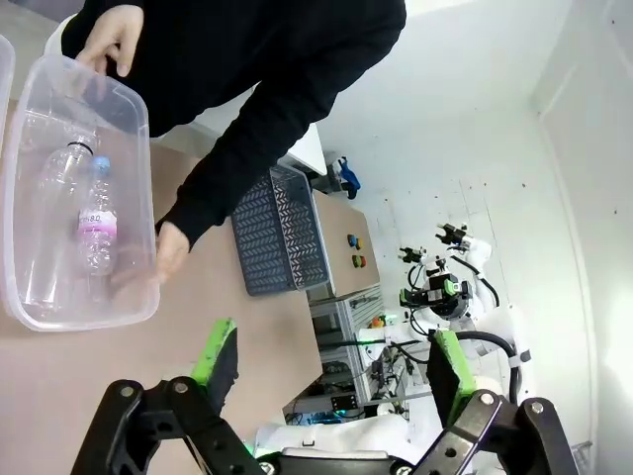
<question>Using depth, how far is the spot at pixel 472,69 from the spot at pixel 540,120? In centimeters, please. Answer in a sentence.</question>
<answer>The spot at pixel 540,120 lies at a distance from the spot at pixel 472,69 of about 96.3 cm.</answer>
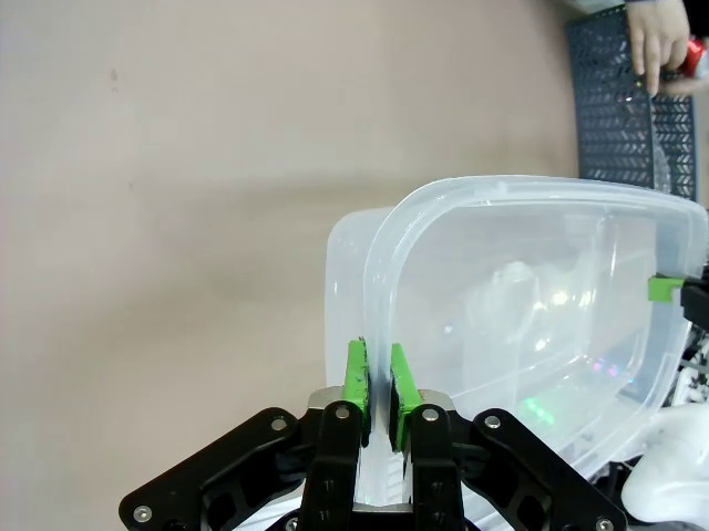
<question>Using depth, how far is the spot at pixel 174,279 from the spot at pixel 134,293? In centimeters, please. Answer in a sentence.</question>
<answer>The spot at pixel 134,293 lies at a distance from the spot at pixel 174,279 of about 3.5 cm.</answer>
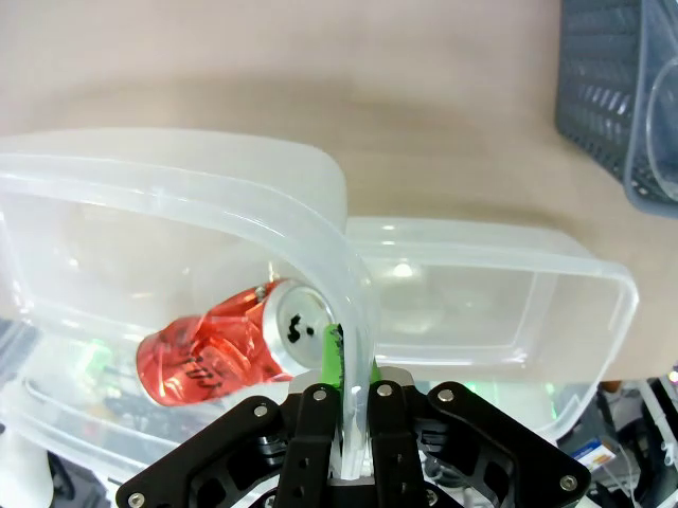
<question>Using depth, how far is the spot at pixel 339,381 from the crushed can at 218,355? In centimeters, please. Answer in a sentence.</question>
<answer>The crushed can at 218,355 lies at a distance from the spot at pixel 339,381 of about 8.0 cm.</answer>
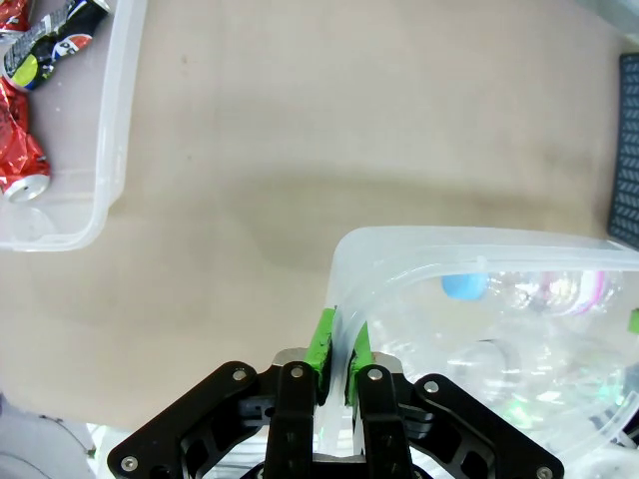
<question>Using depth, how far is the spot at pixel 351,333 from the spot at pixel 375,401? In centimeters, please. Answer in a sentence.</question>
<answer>The spot at pixel 375,401 lies at a distance from the spot at pixel 351,333 of about 4.1 cm.</answer>
